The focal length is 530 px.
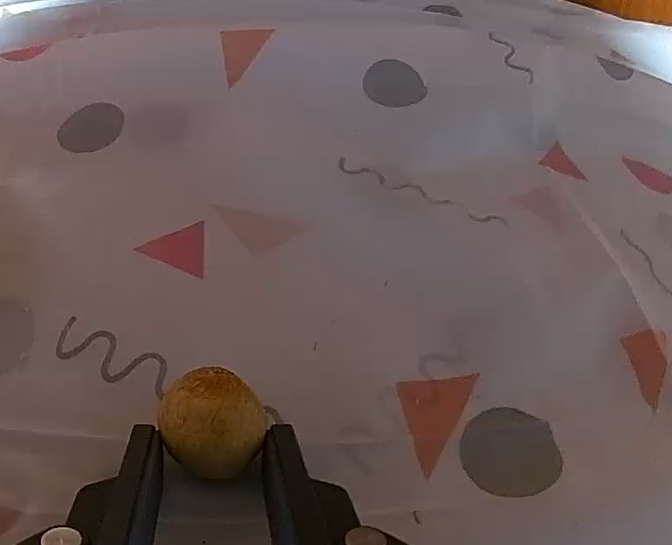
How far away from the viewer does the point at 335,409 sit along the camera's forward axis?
13.4 centimetres

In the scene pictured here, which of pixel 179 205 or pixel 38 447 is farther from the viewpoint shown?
pixel 179 205

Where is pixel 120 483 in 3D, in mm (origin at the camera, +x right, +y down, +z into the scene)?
(-39, 40, 87)

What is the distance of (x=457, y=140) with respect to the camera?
227 millimetres

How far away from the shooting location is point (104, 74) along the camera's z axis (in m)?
0.216

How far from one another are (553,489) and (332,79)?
19.2cm

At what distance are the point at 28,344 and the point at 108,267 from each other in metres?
0.037

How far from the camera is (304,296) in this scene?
0.159 m

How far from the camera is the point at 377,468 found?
12.5 cm

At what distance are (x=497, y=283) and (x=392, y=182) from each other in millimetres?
58

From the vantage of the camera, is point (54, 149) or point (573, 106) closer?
point (54, 149)

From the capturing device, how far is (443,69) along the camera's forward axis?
0.793 feet

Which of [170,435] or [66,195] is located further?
[66,195]

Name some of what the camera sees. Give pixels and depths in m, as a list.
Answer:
- tan ball (212,422): 0.107 m

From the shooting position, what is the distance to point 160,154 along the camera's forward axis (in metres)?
0.200

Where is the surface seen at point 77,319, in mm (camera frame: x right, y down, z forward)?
(-76, 14, 142)

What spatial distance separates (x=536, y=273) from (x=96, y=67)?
209 mm

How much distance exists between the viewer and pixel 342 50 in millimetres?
238
